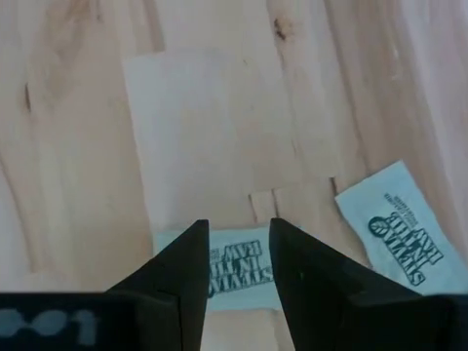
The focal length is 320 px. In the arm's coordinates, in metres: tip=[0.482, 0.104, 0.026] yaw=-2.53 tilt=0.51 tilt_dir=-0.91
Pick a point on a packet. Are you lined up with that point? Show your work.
Packet: pixel (239, 270)
Going straight down, the gripper lands at: (240, 233)
Error right in the image ≈ 0.000 m
Error up in the image ≈ -0.016 m
Image right, in the arm's axes = (cos(yaw), sin(yaw)) = (cos(-2.53), sin(-2.53)) = (-0.819, -0.574)
Image up, in the arm's axes = (-sin(yaw), cos(yaw)) = (0.574, -0.819)
Move = error right * image right + error up * image up = 0.000 * (-0.819, -0.574) + (-0.016) * (0.574, -0.819) = (-0.009, 0.013) m
New position = tip + move = (0.482, 0.104) + (-0.009, 0.013) = (0.473, 0.117) m
Distance to move = sqrt((-0.009)^2 + 0.013^2) = 0.016 m
Lined up (within 0.02 m)? 0.016 < 0.02, so yes
